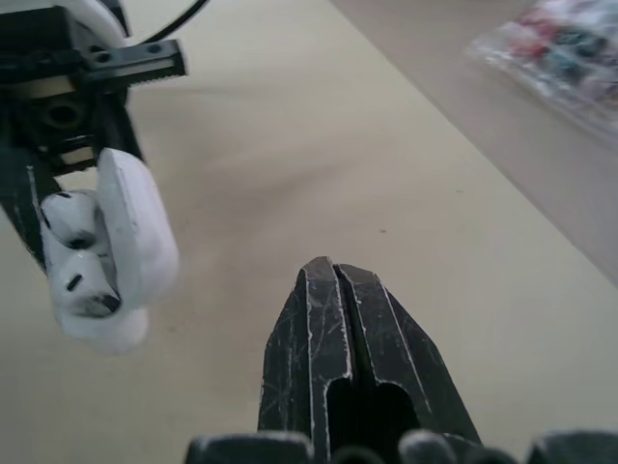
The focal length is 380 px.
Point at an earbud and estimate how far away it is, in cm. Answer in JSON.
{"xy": [70, 213], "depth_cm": 10.5}
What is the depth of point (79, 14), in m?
0.135
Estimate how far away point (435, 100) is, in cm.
32.0
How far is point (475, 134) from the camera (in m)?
0.306
